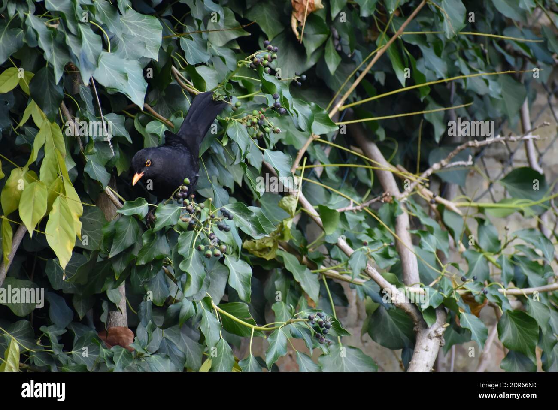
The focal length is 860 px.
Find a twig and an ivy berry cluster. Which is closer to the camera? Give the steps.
Twig: pixel (474, 145), depth ≈ 119.1 cm
Ivy berry cluster: pixel (204, 224), depth ≈ 90.9 cm
Compare the depths: 90.9 < 119.1
Closer to the camera: ivy berry cluster
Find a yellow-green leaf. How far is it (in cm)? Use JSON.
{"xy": [61, 230], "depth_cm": 90.2}
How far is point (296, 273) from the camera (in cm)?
111.8
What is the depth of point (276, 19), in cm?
115.6
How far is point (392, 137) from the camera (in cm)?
136.4
